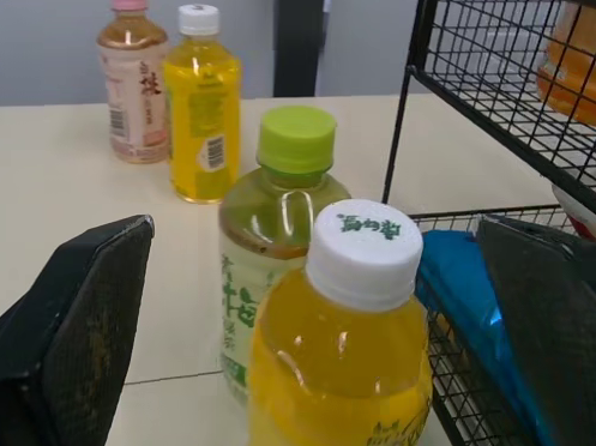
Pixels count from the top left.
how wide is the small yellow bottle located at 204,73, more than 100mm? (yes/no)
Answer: No
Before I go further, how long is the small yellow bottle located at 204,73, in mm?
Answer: 153
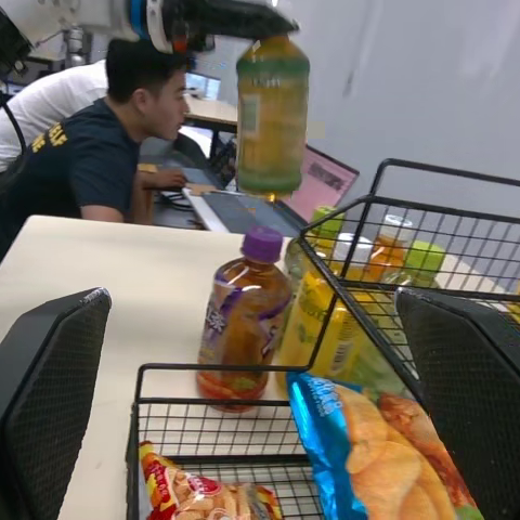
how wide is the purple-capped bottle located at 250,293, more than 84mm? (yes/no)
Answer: No
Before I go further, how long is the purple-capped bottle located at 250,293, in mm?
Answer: 145
